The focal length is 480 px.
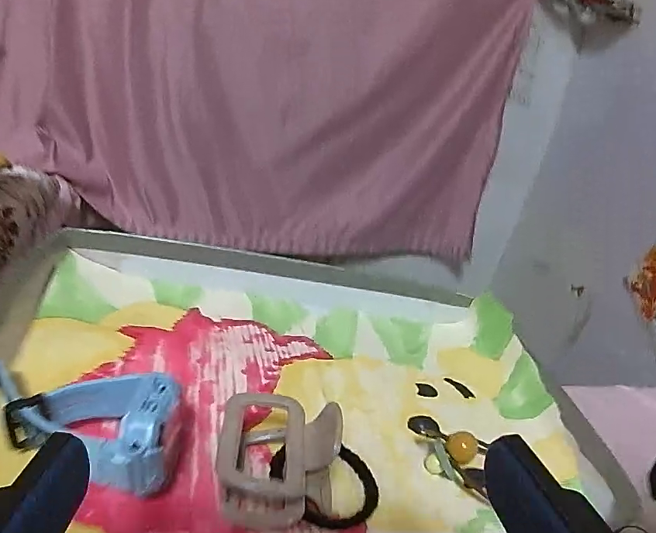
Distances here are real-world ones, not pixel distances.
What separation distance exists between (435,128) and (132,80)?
2.779 ft

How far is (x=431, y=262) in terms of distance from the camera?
5.102ft

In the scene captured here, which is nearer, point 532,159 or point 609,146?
point 609,146

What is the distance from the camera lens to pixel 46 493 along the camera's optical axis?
0.237ft

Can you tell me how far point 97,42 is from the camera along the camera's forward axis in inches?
40.94

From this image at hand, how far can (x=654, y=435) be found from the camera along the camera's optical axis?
1.119 feet

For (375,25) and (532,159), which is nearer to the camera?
(375,25)

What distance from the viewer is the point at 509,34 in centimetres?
123.3

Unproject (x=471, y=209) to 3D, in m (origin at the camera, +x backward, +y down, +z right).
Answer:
(-1.462, -0.184, 0.457)

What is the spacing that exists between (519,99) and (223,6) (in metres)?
0.921

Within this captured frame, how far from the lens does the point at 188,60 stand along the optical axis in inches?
44.49

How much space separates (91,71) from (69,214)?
1.286ft

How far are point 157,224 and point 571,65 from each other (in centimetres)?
141.1

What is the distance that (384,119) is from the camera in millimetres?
1293

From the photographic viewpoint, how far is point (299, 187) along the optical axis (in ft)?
4.403

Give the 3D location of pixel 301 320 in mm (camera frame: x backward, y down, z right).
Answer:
(-349, 40, -20)
